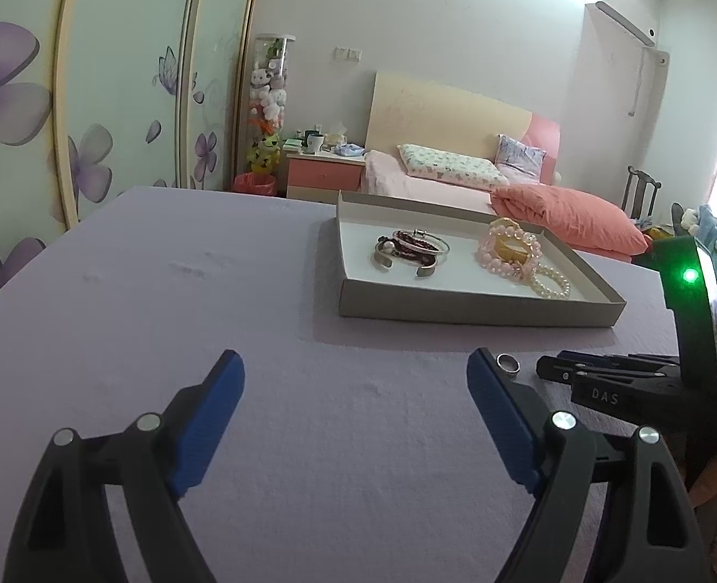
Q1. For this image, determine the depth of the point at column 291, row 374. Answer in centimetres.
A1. ~20.9 centimeters

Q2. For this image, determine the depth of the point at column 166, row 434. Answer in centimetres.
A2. ~6.7 centimeters

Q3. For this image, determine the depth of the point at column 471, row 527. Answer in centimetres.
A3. ~13.6 centimeters

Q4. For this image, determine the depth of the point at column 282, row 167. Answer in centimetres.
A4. ~197.7 centimeters

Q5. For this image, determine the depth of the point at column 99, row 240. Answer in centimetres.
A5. ~29.0 centimeters

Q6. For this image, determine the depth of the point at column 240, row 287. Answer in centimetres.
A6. ~27.3 centimeters

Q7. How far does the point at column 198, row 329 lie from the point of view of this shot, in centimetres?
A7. ~22.3 centimeters

